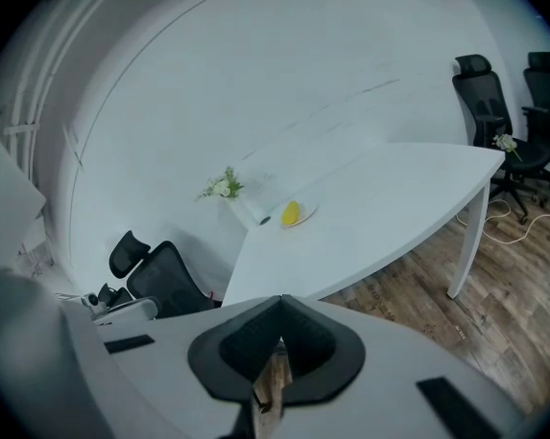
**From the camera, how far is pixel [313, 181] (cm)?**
76.3 centimetres

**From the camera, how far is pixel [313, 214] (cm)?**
49.2 centimetres

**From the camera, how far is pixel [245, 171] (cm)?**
75.9 centimetres

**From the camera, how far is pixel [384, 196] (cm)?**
32.6 centimetres

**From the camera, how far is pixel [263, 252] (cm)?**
48.0 centimetres

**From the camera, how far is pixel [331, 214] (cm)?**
41.8 centimetres

